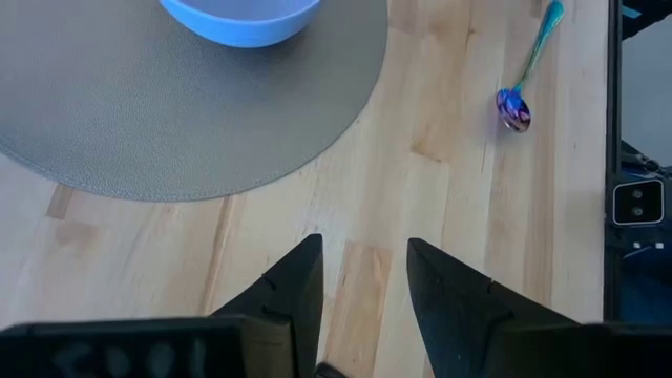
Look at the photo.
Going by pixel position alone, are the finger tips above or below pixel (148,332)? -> The finger tips appear above pixel (148,332) in the camera image.
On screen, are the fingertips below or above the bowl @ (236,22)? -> The fingertips appear below the bowl @ (236,22) in the image.
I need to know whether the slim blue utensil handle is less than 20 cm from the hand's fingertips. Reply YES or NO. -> NO
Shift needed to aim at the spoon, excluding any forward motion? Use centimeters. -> 15.9 cm right and 2.1 cm up, roughly.
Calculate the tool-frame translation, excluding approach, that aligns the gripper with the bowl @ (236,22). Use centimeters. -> Roughly 7.6 cm left and 8.4 cm up.
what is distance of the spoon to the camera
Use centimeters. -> Roughly 33.3 cm from the viewpoint.
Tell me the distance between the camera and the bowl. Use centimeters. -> About 21.7 cm from the camera.
